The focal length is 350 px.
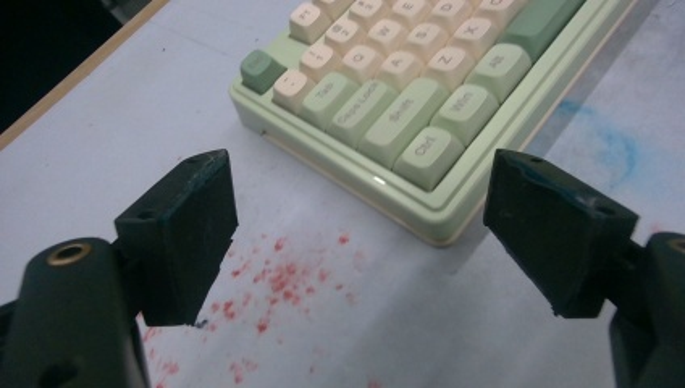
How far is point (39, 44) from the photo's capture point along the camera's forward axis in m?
1.284

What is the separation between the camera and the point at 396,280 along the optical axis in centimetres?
13.8

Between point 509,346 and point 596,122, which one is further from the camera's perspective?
point 596,122

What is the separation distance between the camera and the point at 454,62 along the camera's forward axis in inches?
5.61

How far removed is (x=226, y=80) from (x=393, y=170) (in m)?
0.169

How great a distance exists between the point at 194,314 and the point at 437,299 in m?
0.086

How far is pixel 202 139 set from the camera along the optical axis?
226mm

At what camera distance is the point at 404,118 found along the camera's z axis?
138 millimetres

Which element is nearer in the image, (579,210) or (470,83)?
(579,210)

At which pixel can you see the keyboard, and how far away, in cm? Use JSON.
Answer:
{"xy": [420, 105], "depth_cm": 13.8}

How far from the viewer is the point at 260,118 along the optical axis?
0.180m

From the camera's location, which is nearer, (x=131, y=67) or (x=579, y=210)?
(x=579, y=210)

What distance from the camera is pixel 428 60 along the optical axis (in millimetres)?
153

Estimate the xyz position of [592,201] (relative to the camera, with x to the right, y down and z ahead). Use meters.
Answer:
(0.053, 0.002, 0.073)

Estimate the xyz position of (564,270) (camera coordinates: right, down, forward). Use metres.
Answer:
(0.049, 0.017, 0.076)

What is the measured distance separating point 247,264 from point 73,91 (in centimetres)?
29.8

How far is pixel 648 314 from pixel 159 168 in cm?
24.2

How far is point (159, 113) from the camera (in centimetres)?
25.9
